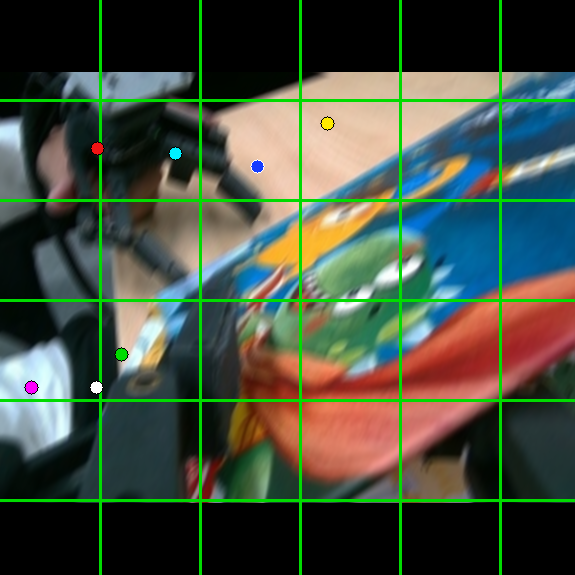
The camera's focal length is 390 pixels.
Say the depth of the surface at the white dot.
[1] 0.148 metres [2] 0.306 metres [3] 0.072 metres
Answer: 2
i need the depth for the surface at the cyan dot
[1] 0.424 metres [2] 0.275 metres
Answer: 2
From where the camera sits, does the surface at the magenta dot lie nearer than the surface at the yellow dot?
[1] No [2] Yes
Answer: 2
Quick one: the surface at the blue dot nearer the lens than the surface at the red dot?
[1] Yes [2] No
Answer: 2
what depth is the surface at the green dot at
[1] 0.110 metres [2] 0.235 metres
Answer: 2
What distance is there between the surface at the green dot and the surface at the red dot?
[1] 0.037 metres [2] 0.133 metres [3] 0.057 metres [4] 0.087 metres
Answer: 2
